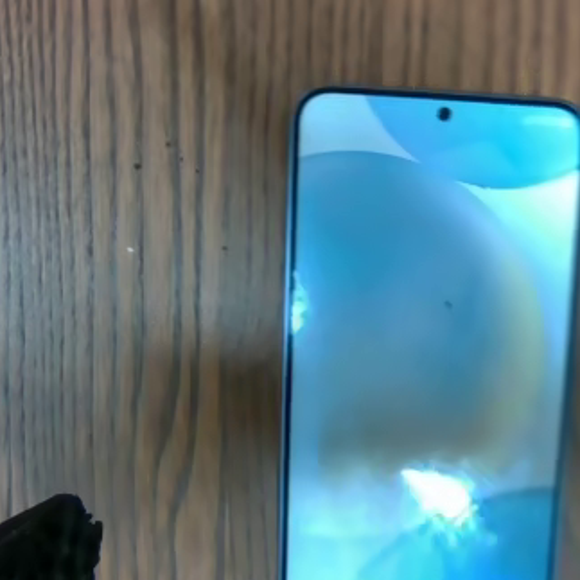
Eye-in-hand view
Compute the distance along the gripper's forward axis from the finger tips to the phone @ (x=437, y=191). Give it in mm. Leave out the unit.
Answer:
79
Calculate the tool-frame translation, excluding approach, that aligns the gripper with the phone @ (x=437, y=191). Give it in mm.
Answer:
right 16, up 37
